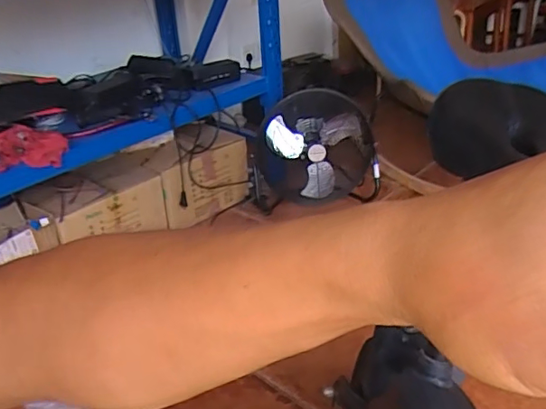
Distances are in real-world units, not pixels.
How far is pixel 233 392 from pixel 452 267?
3.667 feet

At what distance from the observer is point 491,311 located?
142mm

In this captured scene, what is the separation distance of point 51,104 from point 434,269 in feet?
4.62

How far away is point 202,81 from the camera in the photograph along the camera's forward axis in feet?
5.67

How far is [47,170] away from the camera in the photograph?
4.206 ft

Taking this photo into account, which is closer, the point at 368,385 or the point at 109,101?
the point at 368,385

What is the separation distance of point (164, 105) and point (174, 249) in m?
1.40

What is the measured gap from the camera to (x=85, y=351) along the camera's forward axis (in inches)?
9.12

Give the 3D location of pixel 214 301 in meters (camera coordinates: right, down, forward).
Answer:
(-0.023, 0.037, 0.208)

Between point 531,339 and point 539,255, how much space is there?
0.02 m

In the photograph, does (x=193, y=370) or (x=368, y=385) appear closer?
(x=193, y=370)

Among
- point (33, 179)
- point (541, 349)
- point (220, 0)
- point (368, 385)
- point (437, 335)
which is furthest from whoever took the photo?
point (220, 0)

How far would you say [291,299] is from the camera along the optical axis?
19.3 centimetres

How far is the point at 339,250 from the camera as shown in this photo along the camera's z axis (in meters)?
0.18

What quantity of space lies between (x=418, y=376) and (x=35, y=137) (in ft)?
3.34

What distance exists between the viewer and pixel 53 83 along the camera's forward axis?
54.01 inches

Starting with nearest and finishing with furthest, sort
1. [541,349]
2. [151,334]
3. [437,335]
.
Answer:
[541,349]
[437,335]
[151,334]

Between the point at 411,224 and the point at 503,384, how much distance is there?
0.05 m

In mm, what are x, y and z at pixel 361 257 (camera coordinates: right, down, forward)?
(28, 17, 172)

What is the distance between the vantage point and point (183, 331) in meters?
0.22

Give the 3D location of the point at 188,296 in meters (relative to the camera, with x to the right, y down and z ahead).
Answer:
(-0.034, 0.037, 0.213)

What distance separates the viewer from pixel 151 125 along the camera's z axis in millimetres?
1478

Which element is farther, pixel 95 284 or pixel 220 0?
pixel 220 0
